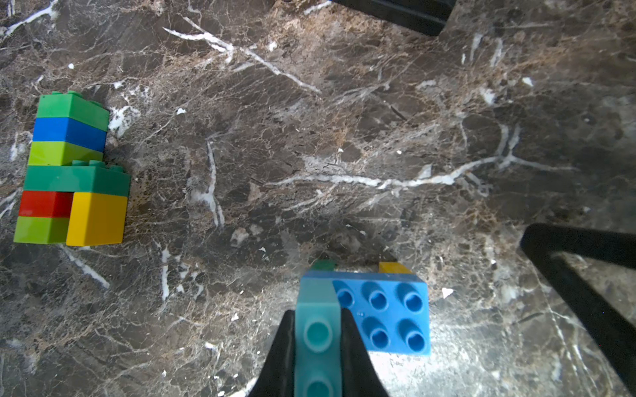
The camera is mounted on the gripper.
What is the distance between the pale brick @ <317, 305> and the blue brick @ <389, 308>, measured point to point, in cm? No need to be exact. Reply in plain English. The distance is about 5 centimetres.
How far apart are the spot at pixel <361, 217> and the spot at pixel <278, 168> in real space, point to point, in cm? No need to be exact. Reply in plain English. I'd say 8 centimetres.
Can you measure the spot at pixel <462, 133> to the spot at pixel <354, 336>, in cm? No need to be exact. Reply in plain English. ~17 centimetres
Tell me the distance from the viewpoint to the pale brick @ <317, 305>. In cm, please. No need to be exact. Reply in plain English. I'd say 8 centimetres.
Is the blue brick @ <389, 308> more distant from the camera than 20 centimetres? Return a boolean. False
